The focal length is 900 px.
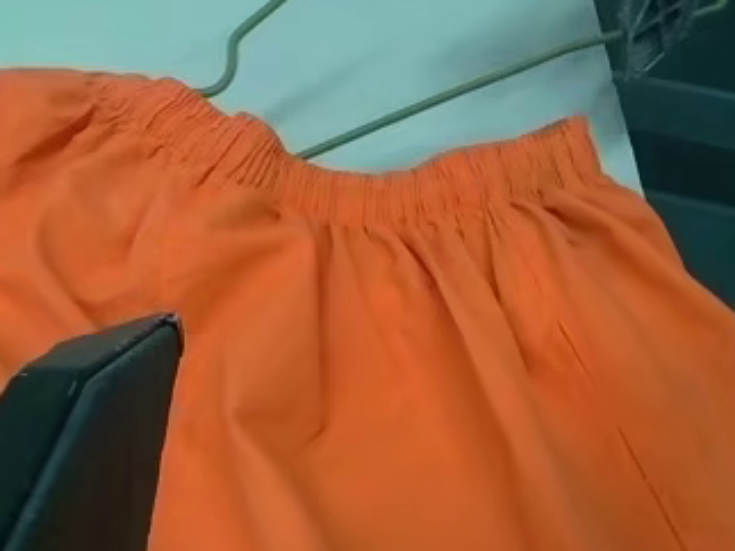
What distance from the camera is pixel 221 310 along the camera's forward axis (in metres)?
0.300

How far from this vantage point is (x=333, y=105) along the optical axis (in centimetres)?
43.8

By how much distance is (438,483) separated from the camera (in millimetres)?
255

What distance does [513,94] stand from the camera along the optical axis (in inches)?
17.49

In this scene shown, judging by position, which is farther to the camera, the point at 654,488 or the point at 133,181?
the point at 133,181

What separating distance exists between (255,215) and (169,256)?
3.5cm

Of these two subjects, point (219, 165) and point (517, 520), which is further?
point (219, 165)

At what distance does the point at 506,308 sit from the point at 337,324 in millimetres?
58

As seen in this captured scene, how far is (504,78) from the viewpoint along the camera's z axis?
455 mm

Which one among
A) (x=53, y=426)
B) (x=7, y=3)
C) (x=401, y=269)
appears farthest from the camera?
(x=7, y=3)

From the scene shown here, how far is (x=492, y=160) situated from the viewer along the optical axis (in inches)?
13.75

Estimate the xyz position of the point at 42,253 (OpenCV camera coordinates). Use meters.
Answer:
(-0.113, -0.008, 0.312)

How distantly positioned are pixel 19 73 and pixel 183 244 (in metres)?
0.100

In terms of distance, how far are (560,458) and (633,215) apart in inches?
4.38

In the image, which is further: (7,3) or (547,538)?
(7,3)

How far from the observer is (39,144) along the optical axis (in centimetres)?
34.2

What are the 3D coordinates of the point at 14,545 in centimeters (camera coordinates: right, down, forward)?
(-2.5, 1.9, 6.3)

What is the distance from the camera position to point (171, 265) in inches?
12.27

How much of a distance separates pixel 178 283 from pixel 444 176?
0.367 ft

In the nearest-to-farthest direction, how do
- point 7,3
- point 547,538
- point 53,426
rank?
point 53,426 → point 547,538 → point 7,3

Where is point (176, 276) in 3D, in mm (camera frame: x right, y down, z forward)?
(-66, 0, 308)

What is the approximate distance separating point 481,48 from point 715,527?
306 mm

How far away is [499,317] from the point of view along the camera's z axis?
0.975ft
